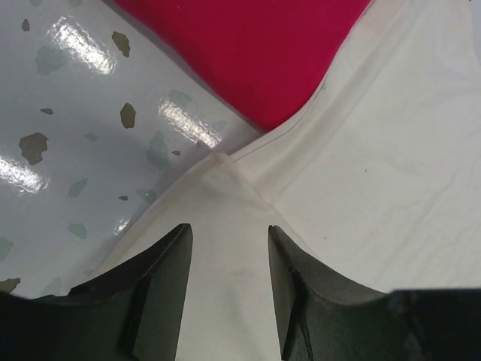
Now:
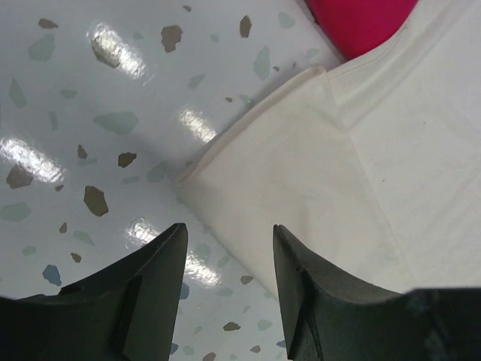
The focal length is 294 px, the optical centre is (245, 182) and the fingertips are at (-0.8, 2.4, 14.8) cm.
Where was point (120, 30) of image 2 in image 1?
out of view
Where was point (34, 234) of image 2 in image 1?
out of view
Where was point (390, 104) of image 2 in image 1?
[321, 162]
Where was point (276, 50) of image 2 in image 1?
[173, 133]
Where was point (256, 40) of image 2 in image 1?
[145, 128]
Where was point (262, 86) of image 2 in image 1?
[162, 176]
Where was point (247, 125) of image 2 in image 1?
[152, 221]
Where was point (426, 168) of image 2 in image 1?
[373, 215]
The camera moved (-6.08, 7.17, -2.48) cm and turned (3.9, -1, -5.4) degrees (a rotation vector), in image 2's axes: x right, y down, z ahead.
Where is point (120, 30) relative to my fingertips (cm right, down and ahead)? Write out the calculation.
In image 1: out of view, so can't triangulate
Depth ~ 17.0 cm
Right of the camera = (x - centre x) * depth / focal length = (120 - 245) * 17.0 / 294 = -7.2 cm
Down from the camera = (y - centre y) * depth / focal length = (30 - 182) * 17.0 / 294 = -8.8 cm
From the fingertips = (right, down, depth) - fingertips = (-7.2, -8.8, 17.0) - (-0.8, 2.4, 14.8) = (-6.4, -11.2, 2.2) cm
Between the fingers? no
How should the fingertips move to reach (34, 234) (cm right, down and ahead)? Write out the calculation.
In image 1: out of view, so can't triangulate
Depth ~ 17.8 cm
Right of the camera = (x - centre x) * depth / focal length = (34 - 245) * 17.8 / 294 = -12.8 cm
Down from the camera = (y - centre y) * depth / focal length = (234 - 182) * 17.8 / 294 = 3.1 cm
From the fingertips = (right, down, depth) - fingertips = (-12.8, 3.1, 17.8) - (-0.8, 2.4, 14.8) = (-12.0, 0.7, 3.0) cm
Between the fingers? no
